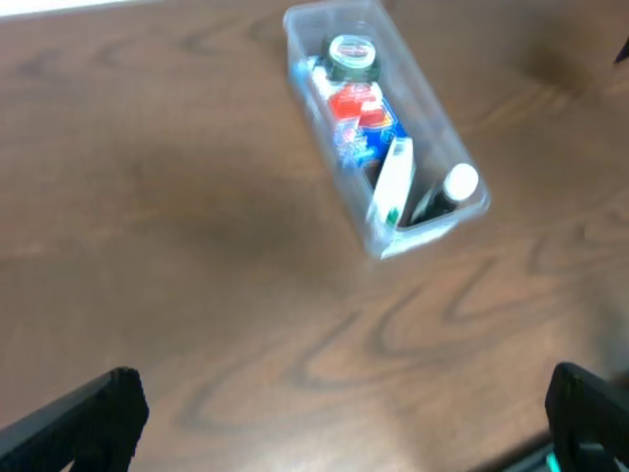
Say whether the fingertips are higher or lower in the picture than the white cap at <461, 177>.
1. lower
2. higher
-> 1
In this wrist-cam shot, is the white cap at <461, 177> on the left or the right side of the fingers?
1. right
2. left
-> 1
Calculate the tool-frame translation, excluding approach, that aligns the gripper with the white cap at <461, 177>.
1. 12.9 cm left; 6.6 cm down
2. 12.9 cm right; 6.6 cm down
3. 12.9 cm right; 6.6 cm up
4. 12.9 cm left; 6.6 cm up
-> 2
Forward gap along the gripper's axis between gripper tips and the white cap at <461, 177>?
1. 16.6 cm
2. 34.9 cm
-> 2
